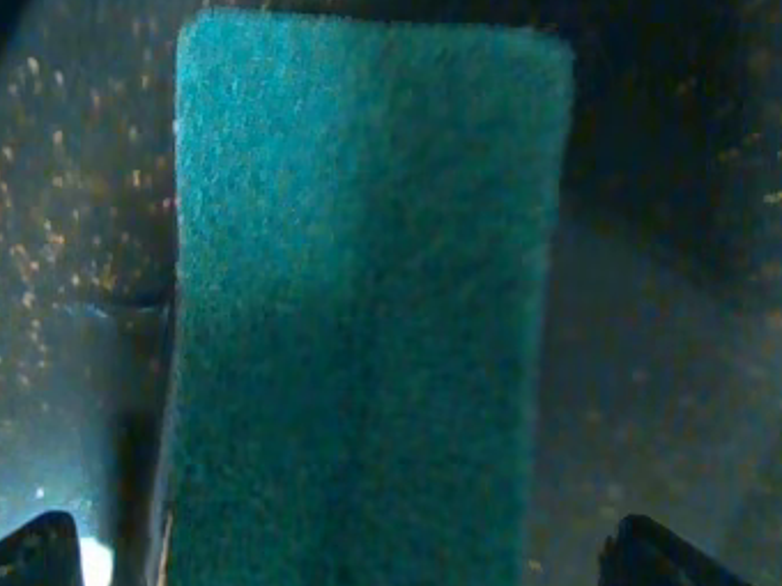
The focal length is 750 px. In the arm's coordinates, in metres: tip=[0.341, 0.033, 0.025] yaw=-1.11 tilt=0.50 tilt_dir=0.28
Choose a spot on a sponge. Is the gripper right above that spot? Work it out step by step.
Sponge: pixel (362, 336)
Spot straight below the gripper: (333, 547)
Error right in the image ≈ 0.004 m
Error up in the image ≈ 0.028 m
Image right, in the arm's axes = (cos(yaw), sin(yaw)) = (cos(-1.11), sin(-1.11)) = (0.445, -0.896)
Image up, in the arm's axes = (-sin(yaw), cos(yaw)) = (0.896, 0.445)
Move = error right · image right + error up · image up = 0.004 · (0.445, -0.896) + 0.028 · (0.896, 0.445) = (0.027, 0.009) m
Target = tip + move = (0.341, 0.033) + (0.027, 0.009) = (0.368, 0.042) m
Length of the move = √(0.027² + 0.009²) = 0.028 m
Lined up (within 0.02 m)? 0.028 ≥ 0.02, so no
